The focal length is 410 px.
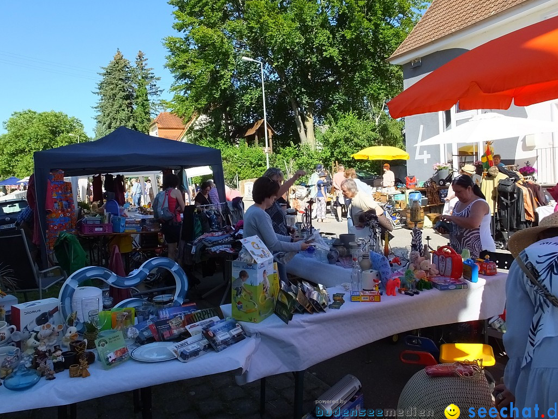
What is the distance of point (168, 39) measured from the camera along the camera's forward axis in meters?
24.0

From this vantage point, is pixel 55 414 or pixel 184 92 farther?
pixel 184 92

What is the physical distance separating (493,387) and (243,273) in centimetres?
152

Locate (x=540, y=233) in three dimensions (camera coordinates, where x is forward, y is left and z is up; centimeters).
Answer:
(179, -115, -10)

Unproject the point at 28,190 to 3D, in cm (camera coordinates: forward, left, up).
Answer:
(711, 439, 33)

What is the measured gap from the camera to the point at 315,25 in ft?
71.2

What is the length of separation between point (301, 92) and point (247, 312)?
23596mm

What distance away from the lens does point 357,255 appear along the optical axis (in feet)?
10.5

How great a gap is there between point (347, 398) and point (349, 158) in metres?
20.7

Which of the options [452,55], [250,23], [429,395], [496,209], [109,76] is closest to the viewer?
[429,395]

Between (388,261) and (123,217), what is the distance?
5.50m

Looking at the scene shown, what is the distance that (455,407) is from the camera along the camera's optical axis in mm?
1959

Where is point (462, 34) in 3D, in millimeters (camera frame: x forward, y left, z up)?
(10819, -4881, 4652)

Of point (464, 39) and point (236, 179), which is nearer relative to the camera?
point (464, 39)

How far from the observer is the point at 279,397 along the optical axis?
304cm

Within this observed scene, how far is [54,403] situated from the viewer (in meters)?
1.75

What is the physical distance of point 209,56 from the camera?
2291 centimetres

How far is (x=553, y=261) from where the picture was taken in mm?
1462

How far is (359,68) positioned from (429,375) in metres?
22.9

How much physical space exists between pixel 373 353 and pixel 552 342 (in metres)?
2.38

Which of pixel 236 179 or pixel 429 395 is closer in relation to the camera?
pixel 429 395

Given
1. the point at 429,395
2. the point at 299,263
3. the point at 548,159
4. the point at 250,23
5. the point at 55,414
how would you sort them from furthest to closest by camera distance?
the point at 250,23 > the point at 548,159 > the point at 299,263 > the point at 55,414 > the point at 429,395

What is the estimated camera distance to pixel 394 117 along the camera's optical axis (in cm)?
334
